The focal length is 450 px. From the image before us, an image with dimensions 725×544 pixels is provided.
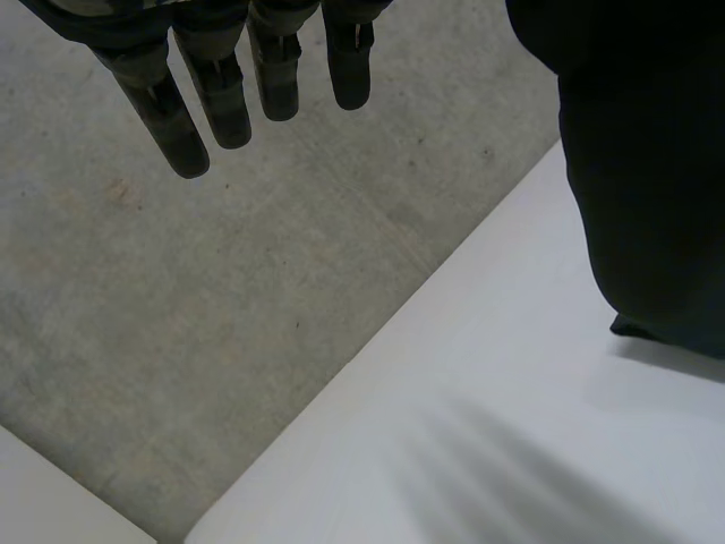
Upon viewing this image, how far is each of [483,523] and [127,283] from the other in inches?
21.17

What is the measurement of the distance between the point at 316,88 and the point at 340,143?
8.7 cm

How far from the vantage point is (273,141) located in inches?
25.85

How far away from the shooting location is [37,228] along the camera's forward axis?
1.914 feet

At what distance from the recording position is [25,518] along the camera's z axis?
19.49 inches

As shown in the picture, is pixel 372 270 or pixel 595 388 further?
pixel 372 270

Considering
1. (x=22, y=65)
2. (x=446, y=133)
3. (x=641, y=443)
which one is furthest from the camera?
(x=446, y=133)

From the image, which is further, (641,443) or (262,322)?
(262,322)

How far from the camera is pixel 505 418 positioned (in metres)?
0.379

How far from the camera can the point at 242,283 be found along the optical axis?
656mm

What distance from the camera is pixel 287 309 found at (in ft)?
2.213

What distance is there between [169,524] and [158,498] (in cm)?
4.4

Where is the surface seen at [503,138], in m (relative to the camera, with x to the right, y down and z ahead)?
(0.238, -0.233, 0.754)

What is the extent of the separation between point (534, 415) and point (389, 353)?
28.8 centimetres

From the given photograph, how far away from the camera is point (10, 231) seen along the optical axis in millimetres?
576

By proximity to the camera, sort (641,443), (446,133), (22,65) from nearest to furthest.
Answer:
(641,443) → (22,65) → (446,133)

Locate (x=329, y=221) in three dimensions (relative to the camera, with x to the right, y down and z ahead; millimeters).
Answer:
(-53, -83, 684)

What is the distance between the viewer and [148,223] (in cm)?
61.9

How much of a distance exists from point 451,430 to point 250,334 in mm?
356

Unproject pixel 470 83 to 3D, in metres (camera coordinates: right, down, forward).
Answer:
(0.177, -0.319, 0.733)

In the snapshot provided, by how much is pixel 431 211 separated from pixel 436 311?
18.4 centimetres

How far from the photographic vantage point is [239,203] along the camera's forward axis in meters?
0.649
